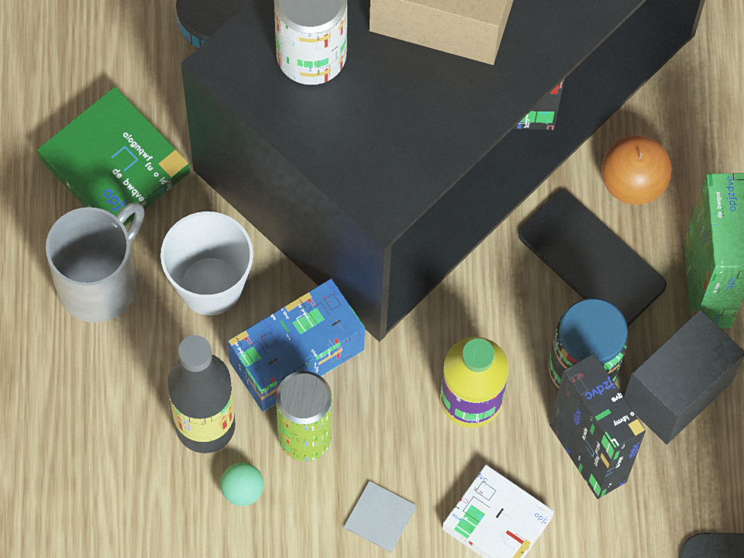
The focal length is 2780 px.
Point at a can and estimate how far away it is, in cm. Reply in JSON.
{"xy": [311, 39], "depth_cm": 250.1}
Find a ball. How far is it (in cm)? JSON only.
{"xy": [242, 484], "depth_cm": 269.9}
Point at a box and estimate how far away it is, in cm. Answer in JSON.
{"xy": [683, 377], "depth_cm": 268.8}
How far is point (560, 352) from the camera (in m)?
2.680
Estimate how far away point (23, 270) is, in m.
2.816
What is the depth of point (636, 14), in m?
2.914
